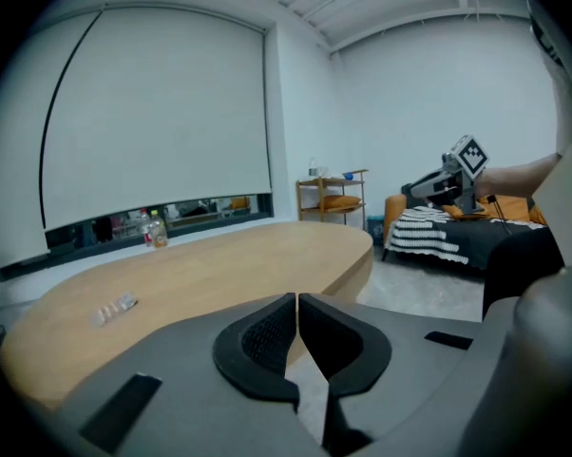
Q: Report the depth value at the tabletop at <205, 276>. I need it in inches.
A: The tabletop at <205, 276> sits about 9.8 in away.
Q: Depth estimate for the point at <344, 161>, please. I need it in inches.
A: Depth: 61.8 in.
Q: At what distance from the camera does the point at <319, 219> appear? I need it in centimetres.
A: 135.5 cm, roughly.
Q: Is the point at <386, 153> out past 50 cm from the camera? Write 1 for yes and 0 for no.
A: 1
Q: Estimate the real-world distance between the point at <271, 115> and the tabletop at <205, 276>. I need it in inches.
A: My estimate is 52.7 in.
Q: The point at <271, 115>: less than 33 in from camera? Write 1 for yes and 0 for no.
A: 0
